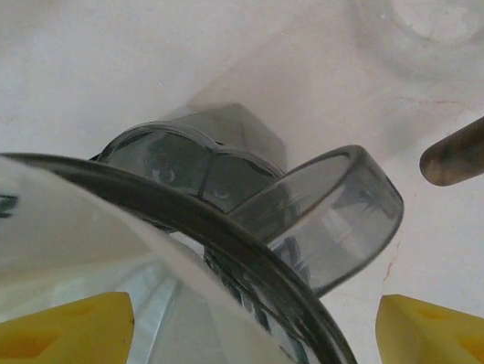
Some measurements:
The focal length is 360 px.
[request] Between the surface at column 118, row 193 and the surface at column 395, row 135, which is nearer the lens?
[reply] the surface at column 118, row 193
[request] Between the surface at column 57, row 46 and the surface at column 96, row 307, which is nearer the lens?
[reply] the surface at column 96, row 307
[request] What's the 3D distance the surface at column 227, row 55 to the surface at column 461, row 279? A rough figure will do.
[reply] 0.20 metres
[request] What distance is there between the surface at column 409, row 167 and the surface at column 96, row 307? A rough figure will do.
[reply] 0.19 metres
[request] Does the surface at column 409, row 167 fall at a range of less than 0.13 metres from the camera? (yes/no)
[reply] no
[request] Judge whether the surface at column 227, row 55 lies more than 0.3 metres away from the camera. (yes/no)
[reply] no
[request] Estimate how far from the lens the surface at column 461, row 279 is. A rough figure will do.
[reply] 0.23 metres
